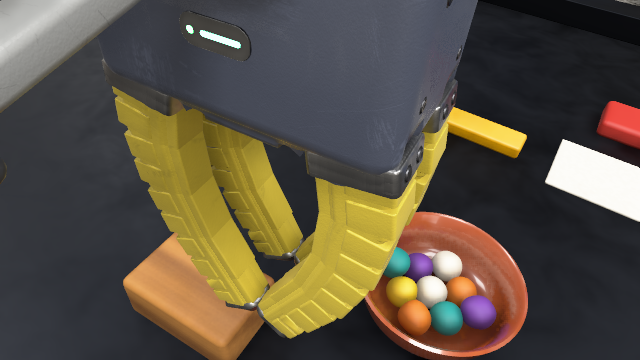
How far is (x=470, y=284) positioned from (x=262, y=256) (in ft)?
0.545

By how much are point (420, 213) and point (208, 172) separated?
234 millimetres

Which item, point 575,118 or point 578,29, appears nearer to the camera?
point 575,118

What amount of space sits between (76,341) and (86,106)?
11.57 inches

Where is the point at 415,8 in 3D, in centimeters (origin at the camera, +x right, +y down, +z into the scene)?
(1.6, -2.9, 7.4)

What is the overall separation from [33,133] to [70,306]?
0.754 feet

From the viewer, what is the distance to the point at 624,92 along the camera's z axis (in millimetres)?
609

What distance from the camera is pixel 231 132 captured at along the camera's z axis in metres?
0.172

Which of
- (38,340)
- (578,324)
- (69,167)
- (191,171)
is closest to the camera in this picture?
(191,171)

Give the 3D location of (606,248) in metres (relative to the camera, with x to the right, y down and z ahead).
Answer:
(0.260, 0.062, 0.405)

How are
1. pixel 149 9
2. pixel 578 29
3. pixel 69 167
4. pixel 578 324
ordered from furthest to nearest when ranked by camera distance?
pixel 578 29 → pixel 69 167 → pixel 578 324 → pixel 149 9

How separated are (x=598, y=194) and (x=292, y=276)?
41.3cm

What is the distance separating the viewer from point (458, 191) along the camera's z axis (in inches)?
17.58

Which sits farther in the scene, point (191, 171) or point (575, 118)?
point (575, 118)

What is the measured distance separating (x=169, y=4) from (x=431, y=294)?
0.283 metres

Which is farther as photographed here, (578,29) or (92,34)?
(578,29)

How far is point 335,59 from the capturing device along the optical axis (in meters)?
0.086

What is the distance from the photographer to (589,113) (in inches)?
22.27

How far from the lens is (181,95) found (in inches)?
4.58

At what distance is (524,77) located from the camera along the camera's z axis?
0.621 meters

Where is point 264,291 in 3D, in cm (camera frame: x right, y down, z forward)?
(-2.4, 4.7, 19.0)

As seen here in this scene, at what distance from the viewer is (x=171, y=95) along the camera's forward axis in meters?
0.120

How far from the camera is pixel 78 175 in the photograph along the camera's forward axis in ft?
1.406
